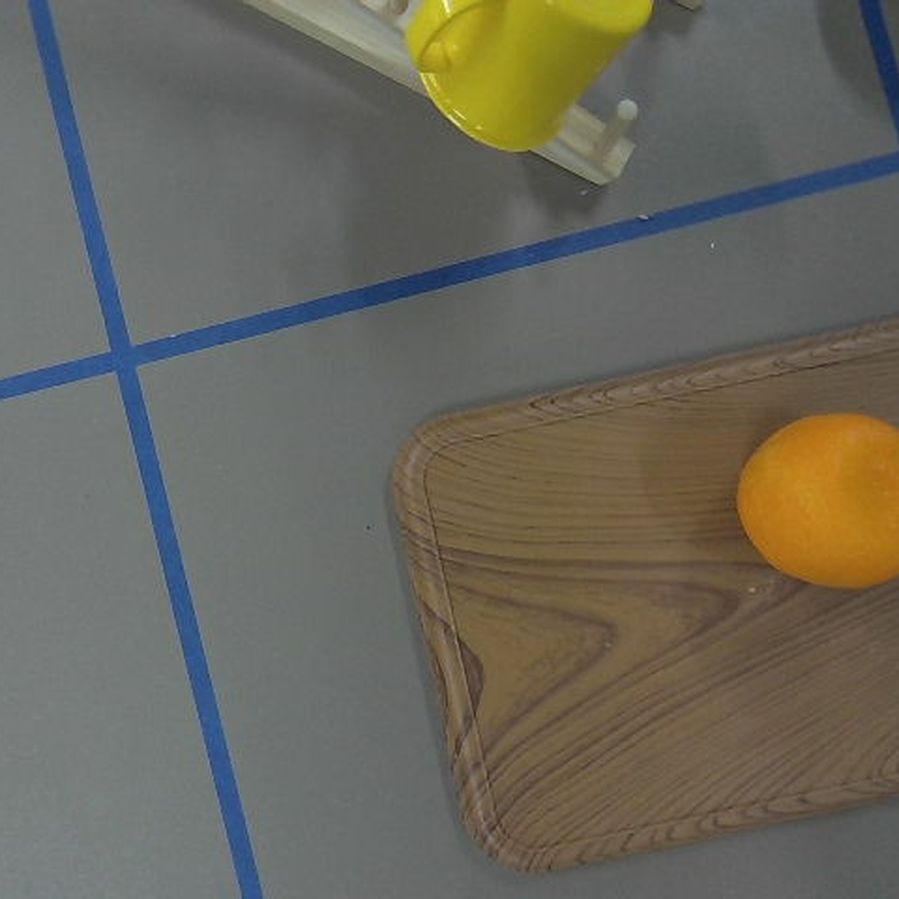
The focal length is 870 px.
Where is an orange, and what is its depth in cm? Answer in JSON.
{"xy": [834, 502], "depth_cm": 34.7}
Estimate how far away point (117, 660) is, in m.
0.426
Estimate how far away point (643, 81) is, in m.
0.430
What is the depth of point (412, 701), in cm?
41.9
